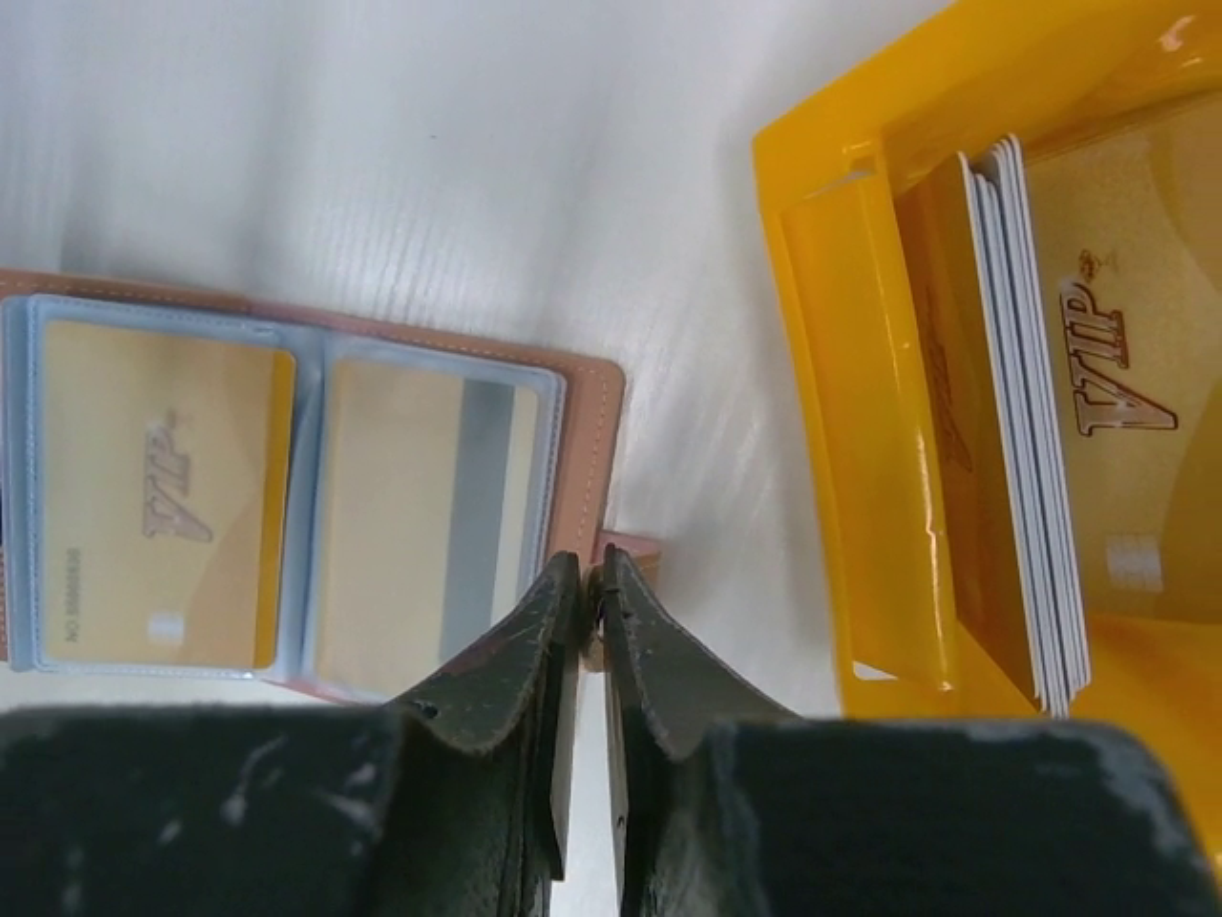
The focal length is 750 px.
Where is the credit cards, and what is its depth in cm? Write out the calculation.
Position in the image: (1030, 419)
Edges: (955, 159), (1033, 704)
Apparent span = √((1033 − 955)² + (704 − 159)²) = 551 px
Actual span ≈ 8.5 cm
Distance = focal length × actual span ÷ apparent span = 750 × 8.5 ÷ 551 = 11.6 cm
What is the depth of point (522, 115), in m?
0.174
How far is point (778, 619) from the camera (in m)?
0.181
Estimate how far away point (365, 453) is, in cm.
18.1
